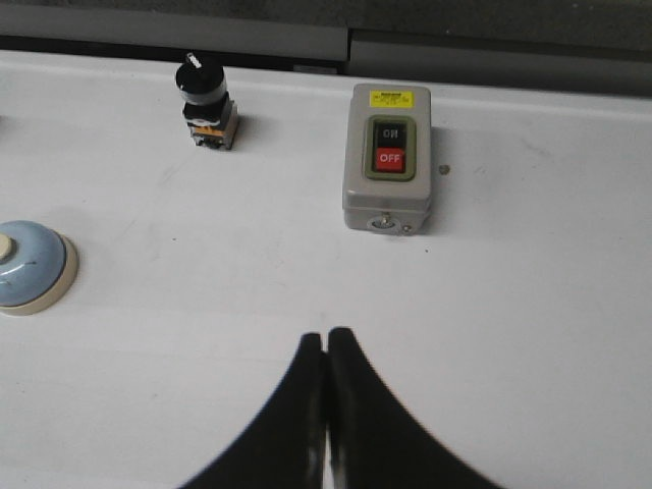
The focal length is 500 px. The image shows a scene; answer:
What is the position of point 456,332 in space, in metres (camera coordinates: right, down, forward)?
(0.088, 0.066, 0.331)

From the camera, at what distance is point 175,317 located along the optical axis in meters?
0.337

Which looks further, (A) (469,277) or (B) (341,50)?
(B) (341,50)

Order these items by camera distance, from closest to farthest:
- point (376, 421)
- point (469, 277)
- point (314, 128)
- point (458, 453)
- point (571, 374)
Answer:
point (376, 421) < point (458, 453) < point (571, 374) < point (469, 277) < point (314, 128)

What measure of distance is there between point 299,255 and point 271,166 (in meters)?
0.081

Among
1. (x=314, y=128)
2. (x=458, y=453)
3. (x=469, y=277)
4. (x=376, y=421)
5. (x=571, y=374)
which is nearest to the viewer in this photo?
(x=376, y=421)

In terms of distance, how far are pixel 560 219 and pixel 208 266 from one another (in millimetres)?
259

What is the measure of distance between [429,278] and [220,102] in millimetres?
197

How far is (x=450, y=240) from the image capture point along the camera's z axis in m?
0.363

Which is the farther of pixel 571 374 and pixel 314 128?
pixel 314 128

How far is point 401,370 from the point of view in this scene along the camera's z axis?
1.049 ft

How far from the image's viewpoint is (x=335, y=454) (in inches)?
3.51

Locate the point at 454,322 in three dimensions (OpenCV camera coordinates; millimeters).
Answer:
(88, 60, 334)

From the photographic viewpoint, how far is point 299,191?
38.5cm

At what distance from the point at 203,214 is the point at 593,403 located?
0.288 meters

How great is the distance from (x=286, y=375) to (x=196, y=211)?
30.2cm

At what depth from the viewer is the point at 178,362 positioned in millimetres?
323

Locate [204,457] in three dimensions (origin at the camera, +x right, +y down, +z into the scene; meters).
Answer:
(-0.069, 0.132, 0.296)

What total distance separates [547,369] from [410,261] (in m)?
0.110

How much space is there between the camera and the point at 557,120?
1.365ft

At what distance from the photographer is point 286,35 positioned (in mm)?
423

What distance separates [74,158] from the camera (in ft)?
1.312
